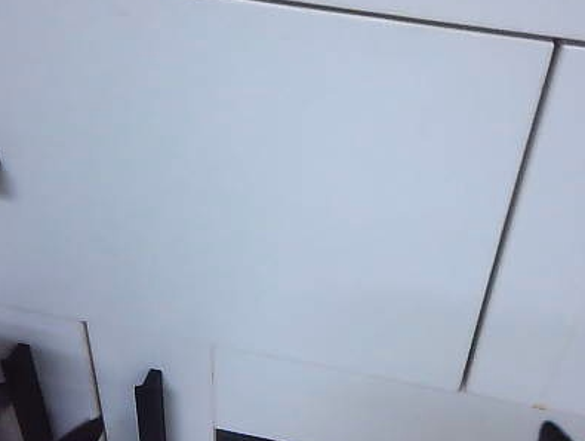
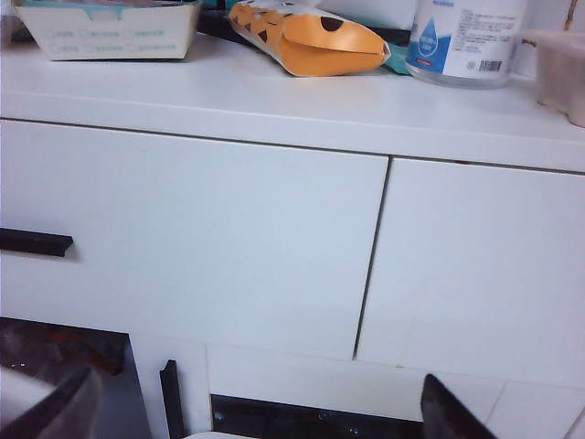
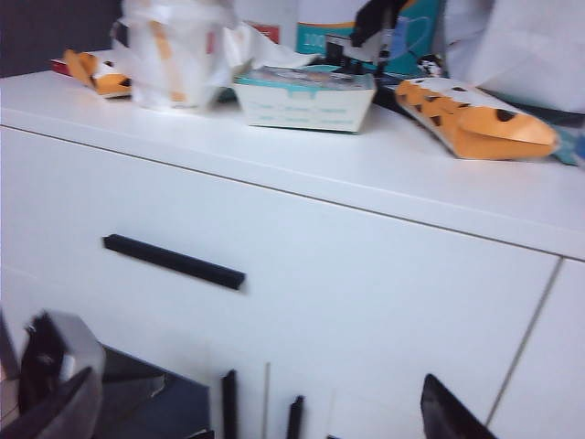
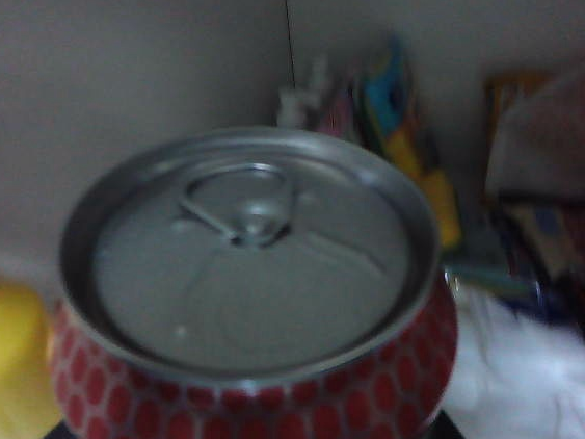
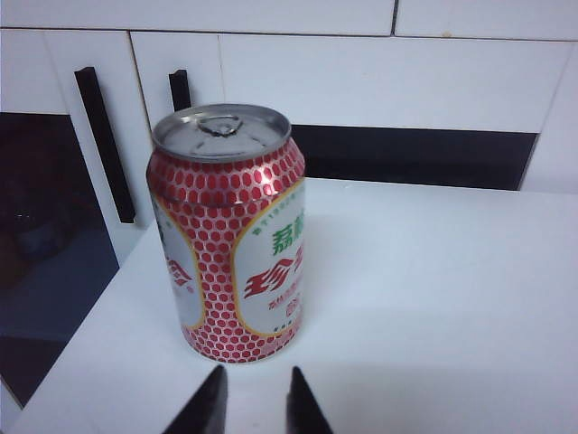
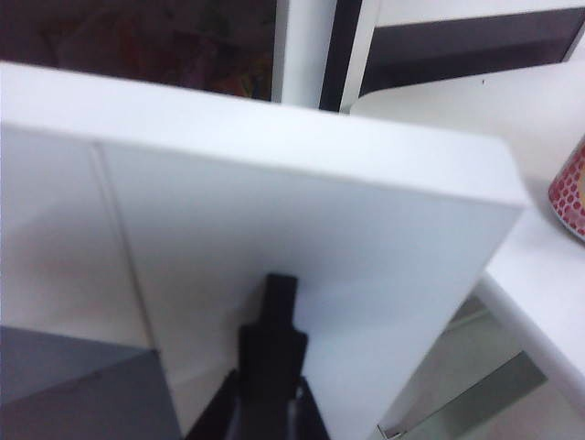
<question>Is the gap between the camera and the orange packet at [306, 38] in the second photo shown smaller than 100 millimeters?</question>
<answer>No</answer>
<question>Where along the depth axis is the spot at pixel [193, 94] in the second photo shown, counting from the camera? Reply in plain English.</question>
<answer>Estimated at 273 millimeters.</answer>
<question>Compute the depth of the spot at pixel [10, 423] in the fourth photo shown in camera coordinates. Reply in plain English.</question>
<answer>Depth: 179 millimeters.</answer>
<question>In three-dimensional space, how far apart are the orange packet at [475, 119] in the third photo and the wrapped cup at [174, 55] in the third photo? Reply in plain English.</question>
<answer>The distance is about 270 millimeters.</answer>
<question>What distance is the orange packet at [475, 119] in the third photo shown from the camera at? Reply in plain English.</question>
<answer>That's 323 millimeters.</answer>
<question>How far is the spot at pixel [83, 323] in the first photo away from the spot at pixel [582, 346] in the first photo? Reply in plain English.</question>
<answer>About 249 millimeters.</answer>
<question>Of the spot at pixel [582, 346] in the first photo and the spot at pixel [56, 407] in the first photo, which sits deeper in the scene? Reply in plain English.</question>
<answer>The more distant is the spot at pixel [56, 407] in the first photo.</answer>
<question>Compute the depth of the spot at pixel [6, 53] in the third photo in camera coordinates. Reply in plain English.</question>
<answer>Maybe 881 millimeters.</answer>
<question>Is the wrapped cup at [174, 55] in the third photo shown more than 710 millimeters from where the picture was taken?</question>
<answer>No</answer>
